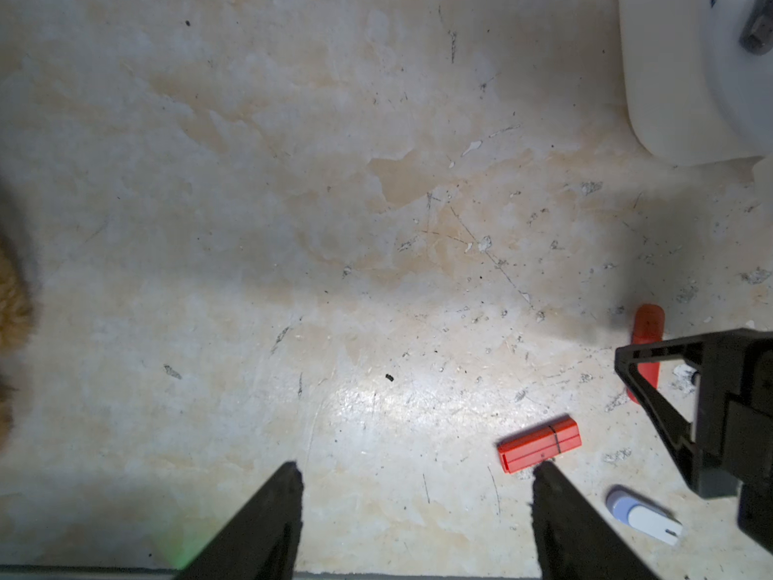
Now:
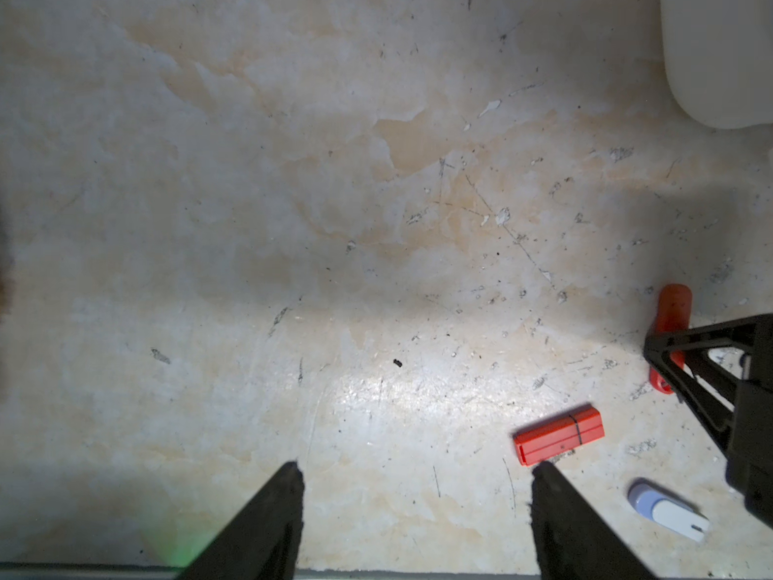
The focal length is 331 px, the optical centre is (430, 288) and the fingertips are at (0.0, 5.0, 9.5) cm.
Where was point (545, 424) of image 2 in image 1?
[527, 434]
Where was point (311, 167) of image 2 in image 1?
[311, 201]
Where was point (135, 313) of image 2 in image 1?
[150, 333]
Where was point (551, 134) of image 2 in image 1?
[527, 170]
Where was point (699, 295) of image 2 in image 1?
[669, 314]
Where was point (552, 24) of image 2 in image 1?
[527, 74]
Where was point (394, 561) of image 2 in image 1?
[386, 564]
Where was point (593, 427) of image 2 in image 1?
[570, 437]
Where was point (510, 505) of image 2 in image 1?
[495, 511]
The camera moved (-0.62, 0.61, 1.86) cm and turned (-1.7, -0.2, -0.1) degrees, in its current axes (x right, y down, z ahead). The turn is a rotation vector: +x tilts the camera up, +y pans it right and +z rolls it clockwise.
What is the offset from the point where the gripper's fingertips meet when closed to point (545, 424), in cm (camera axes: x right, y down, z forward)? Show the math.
In image 1: (527, 434)
Lens distortion: small
Corrected for the turn = (527, 434) rotated by (1.7, 0.2, 0.1) degrees = (527, 423)
Shift in x = 527 - 545 = -18 px
Pixels from centre = 527 - 430 = 97 px
Depth = (focal length * move right - pixels from centre * move ahead) / shift = (331 * (-0.62) - 97 * 1.86) / (-18) = (-205.22 - 180.42) / (-18) = -385.64 / (-18) = 21.4 cm
Right of the camera: about 7.5 cm
Down from the camera: about 8.3 cm
From the fingertips = (right, down, depth) - fingertips = (7.5, 8.3, 21.4) - (0.0, 5.0, 9.5) = (7.5, 3.3, 11.9) cm
Between the fingers? no
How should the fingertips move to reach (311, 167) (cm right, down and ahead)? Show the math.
In image 1: (311, 201)
Lens distortion: small
Corrected for the turn = (311, 201) rotated by (1.7, 0.2, 0.1) degrees = (311, 190)
Shift in y = 190 - 167 = 23 px
Pixels from centre = 190 - 288 = -98 px
Depth = (focal length * move down - pixels from centre * move ahead) / shift = (331 * 0.61 - (-98) * 1.86) / 23 = (201.91 - (-182.28)) / 23 = 384.19 / 23 = 16.7 cm
Right of the camera: about -6.0 cm
Down from the camera: about -5.7 cm
From the fingertips = (right, down, depth) - fingertips = (-6.0, -5.7, 16.7) - (0.0, 5.0, 9.5) = (-6.0, -10.7, 7.2) cm
Between the fingers? no
